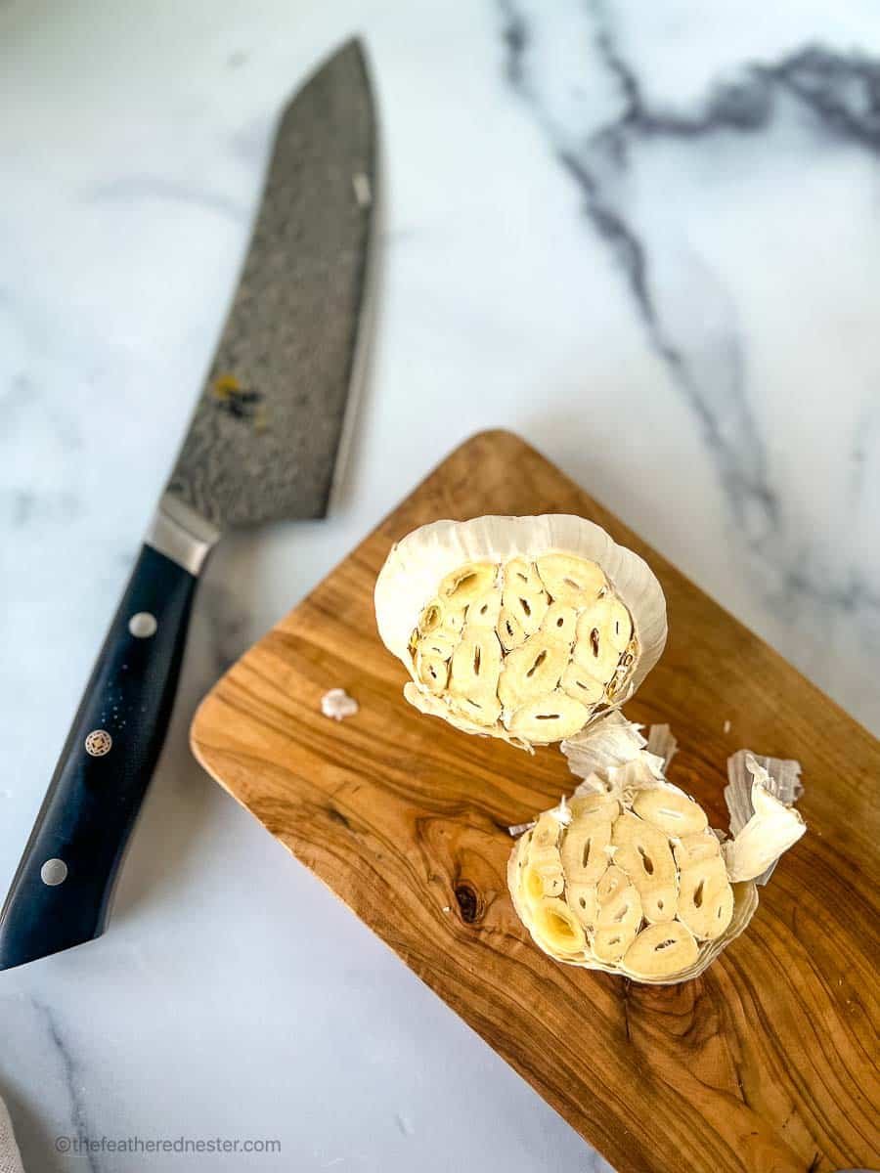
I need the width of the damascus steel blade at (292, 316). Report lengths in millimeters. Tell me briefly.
Around 39 mm, I'd say.
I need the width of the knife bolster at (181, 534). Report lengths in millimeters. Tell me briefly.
Around 21 mm, I'd say.
